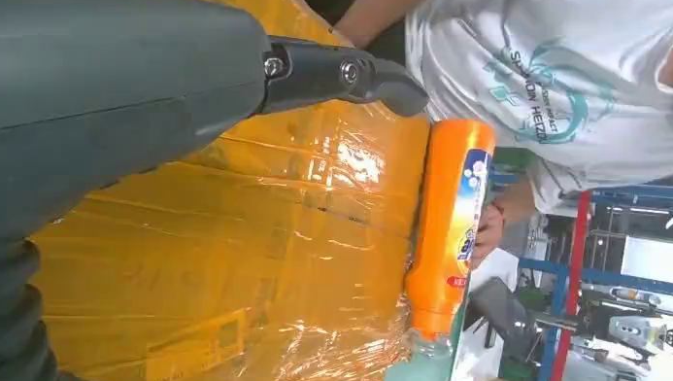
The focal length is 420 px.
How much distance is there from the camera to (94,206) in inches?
7.49

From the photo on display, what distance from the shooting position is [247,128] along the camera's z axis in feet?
0.880

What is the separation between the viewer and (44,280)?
0.175 m

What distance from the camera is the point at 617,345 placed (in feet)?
10.080

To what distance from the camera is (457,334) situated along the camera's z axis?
0.748 metres
